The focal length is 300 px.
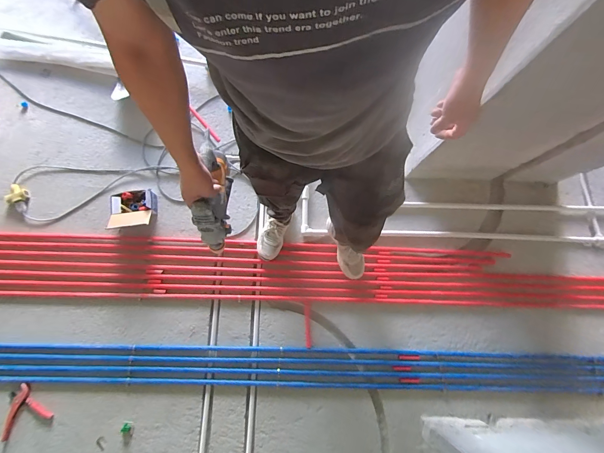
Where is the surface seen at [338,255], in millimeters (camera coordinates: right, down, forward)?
(159, 132, 1328)

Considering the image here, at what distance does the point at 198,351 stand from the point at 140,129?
1.128m

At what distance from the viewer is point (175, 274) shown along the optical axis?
134.5cm

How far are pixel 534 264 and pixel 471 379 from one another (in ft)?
2.265

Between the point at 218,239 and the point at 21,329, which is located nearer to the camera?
the point at 218,239

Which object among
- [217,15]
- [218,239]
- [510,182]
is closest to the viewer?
[217,15]

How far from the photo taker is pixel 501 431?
121.7 centimetres

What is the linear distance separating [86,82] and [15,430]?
1652mm

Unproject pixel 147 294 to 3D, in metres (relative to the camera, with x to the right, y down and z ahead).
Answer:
(-0.708, 0.310, 1.322)

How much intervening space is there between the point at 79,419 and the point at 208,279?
758 millimetres

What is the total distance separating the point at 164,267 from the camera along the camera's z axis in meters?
1.347

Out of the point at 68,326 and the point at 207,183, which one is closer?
the point at 207,183

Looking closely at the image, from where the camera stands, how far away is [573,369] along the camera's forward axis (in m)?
1.359

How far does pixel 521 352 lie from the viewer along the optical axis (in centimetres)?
136.6

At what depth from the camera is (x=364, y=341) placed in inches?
53.09

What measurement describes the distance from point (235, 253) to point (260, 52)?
1175 millimetres

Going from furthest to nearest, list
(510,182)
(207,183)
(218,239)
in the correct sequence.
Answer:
(510,182) > (218,239) > (207,183)

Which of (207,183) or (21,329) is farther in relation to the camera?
(21,329)

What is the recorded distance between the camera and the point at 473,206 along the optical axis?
154.4 cm

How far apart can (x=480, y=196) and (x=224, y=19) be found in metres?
1.634

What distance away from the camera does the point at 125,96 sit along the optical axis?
4.766 feet

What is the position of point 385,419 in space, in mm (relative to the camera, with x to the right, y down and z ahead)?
(349, 819, 1274)

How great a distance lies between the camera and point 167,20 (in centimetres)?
25.2
